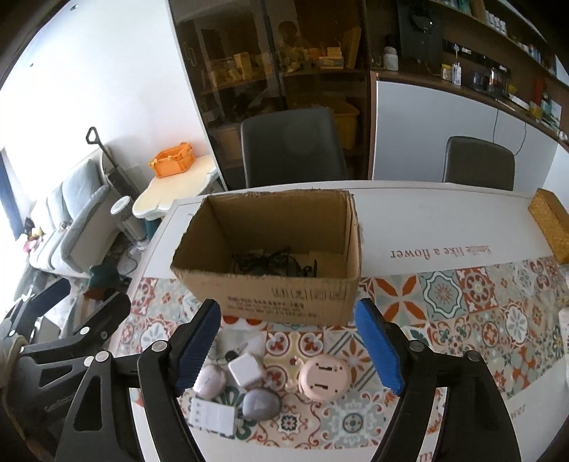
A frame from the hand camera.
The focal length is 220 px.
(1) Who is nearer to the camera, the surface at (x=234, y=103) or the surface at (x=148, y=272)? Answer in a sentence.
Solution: That's the surface at (x=148, y=272).
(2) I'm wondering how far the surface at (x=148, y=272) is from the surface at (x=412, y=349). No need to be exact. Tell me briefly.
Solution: roughly 549 mm
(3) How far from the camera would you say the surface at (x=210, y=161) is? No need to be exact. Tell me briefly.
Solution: About 1334 mm.
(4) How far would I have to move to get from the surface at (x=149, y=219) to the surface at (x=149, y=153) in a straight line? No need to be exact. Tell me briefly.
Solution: Roughly 683 mm in a straight line.
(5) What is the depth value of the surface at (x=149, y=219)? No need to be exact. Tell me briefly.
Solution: 1155 mm, roughly.
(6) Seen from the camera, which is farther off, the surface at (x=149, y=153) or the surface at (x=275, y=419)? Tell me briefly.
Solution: Probably the surface at (x=149, y=153).
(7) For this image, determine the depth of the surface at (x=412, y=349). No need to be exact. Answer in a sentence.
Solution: I'd say 69 mm.
